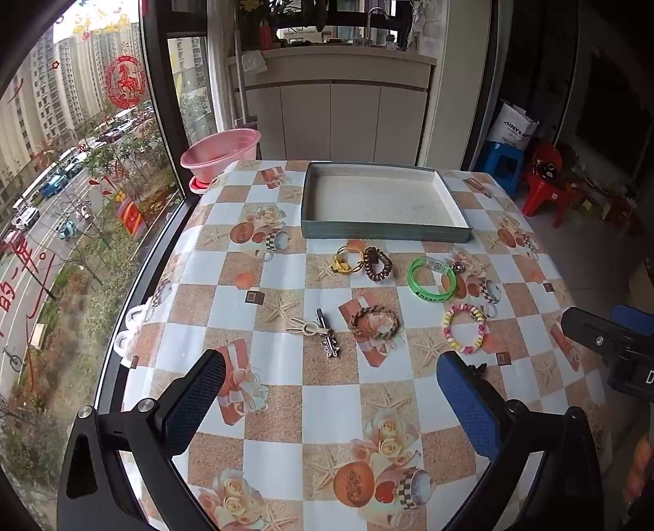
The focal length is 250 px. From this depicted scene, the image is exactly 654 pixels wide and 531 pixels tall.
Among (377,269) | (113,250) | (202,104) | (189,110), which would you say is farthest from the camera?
(202,104)

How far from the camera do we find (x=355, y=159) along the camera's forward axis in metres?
1.539

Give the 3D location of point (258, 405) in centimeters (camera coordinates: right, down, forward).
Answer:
(-7.8, 13.8, 24.4)

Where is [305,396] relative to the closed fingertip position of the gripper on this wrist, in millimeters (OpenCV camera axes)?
(-26, 93, 123)

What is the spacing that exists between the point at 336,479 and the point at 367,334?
0.175m

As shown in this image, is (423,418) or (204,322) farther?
(204,322)

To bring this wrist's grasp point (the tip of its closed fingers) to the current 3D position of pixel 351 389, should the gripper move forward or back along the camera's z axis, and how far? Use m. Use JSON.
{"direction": "forward", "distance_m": 0.129}

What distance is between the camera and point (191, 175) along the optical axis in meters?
1.067

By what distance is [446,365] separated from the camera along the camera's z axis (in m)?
0.098

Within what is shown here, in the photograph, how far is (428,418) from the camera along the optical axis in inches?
9.21

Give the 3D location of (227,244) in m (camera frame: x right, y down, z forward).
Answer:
(-0.167, -0.058, 0.385)

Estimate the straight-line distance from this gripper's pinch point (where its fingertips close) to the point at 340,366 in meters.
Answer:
0.160

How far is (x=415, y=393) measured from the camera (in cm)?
25.3

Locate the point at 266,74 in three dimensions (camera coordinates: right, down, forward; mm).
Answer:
(-356, -1159, 1041)

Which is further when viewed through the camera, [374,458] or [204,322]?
[204,322]

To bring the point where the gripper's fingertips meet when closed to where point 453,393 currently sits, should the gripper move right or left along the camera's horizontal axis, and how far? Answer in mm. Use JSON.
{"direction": "right", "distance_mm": 52}

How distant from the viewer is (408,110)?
1226 millimetres

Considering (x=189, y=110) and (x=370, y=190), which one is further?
(x=189, y=110)

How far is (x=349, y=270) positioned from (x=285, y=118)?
1384mm

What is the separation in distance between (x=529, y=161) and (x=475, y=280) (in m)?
1.847

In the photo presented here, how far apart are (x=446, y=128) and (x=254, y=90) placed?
114.9 cm

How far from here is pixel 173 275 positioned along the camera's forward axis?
1.119 feet

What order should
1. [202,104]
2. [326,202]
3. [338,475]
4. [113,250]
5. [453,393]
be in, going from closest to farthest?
1. [453,393]
2. [338,475]
3. [326,202]
4. [113,250]
5. [202,104]

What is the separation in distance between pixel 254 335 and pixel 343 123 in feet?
4.807

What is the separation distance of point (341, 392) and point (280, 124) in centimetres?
155.2

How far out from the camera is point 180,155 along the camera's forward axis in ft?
3.167

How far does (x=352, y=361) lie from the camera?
0.280m
